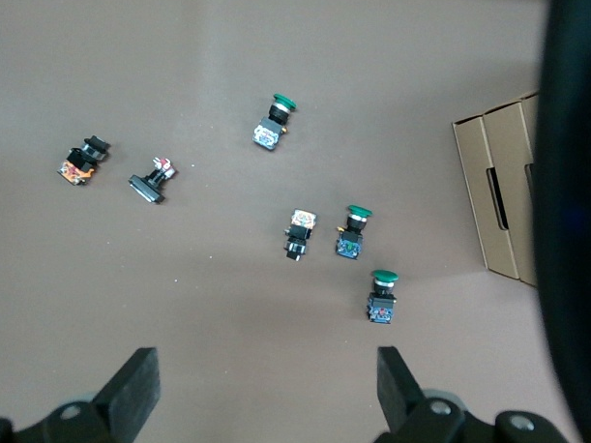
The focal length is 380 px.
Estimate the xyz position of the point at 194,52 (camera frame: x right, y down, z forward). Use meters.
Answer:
(-0.154, -0.258, 0.570)

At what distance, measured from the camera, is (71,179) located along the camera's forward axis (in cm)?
55.5

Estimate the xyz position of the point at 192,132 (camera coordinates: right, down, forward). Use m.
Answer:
(-0.161, -0.137, 0.579)

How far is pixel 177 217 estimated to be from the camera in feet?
1.934

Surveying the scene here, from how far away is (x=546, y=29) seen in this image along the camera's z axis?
1.877 feet

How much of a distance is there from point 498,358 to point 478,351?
0.122 feet

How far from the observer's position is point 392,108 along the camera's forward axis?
58.4 cm

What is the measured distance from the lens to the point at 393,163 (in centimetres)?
59.1

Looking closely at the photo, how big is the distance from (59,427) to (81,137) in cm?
57.8

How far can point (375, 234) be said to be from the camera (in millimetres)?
599

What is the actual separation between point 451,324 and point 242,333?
343mm

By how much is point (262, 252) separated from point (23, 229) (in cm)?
38.1

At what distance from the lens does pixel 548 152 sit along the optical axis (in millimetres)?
300

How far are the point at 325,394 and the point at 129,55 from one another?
623 mm

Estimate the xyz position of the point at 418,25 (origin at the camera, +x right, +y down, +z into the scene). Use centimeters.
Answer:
(18.9, -30.2, 57.5)

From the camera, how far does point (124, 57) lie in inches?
22.35

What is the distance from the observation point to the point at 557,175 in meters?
0.290

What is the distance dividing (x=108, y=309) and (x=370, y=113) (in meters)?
0.522
